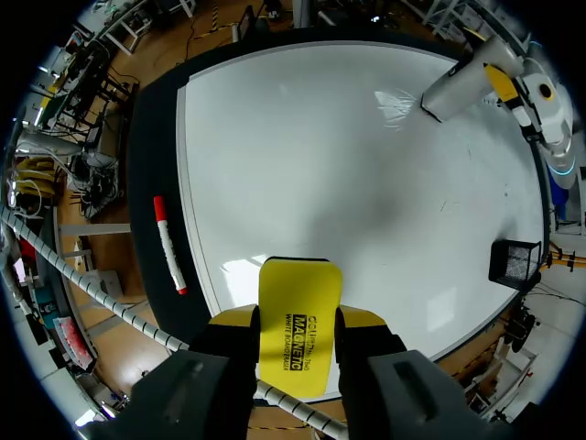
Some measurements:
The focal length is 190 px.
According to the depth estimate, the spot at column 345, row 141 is 218 millimeters from the camera.
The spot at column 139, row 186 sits 231 millimeters from the camera.
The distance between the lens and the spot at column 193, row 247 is 226 millimeters.
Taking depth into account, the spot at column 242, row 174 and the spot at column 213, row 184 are 40 millimeters apart.
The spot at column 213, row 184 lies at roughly 224 millimeters from the camera.
